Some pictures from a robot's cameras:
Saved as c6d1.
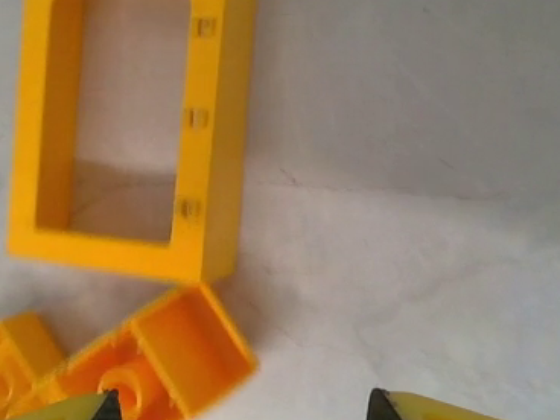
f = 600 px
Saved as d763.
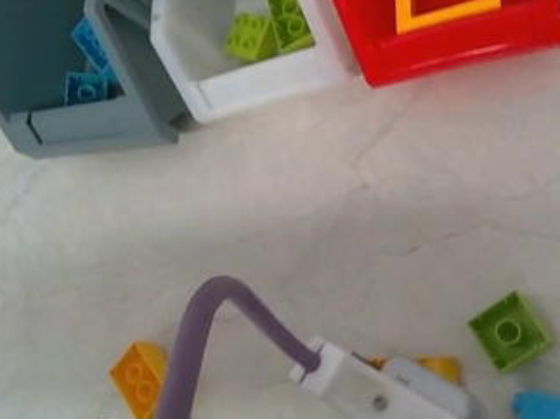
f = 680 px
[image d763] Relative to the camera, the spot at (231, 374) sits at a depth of 453mm.
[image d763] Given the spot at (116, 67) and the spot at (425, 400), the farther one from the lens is the spot at (116, 67).
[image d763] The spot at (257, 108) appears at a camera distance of 494mm.
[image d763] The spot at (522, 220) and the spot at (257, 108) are 211mm apart.
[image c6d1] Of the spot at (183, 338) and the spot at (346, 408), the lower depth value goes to the spot at (183, 338).
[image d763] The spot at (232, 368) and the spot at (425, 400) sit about 223mm from each other.
